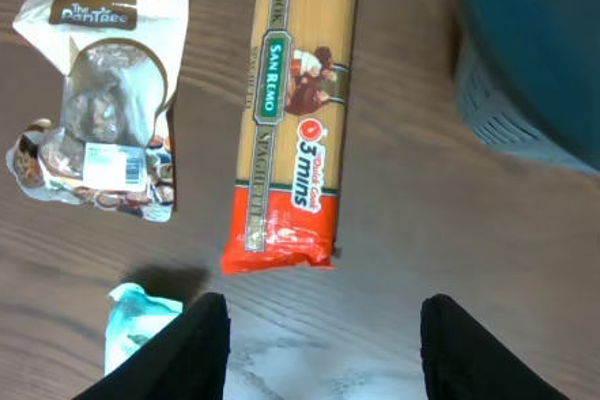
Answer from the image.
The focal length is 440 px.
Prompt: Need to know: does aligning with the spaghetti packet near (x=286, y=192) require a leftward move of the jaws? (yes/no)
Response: yes

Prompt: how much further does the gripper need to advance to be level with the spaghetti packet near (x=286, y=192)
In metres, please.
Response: 0.241 m

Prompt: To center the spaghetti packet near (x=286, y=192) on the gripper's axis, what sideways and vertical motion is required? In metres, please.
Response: left: 0.031 m, then down: 0.108 m

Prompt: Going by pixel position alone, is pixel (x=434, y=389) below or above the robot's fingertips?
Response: below

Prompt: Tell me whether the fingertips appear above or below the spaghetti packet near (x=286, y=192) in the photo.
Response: below

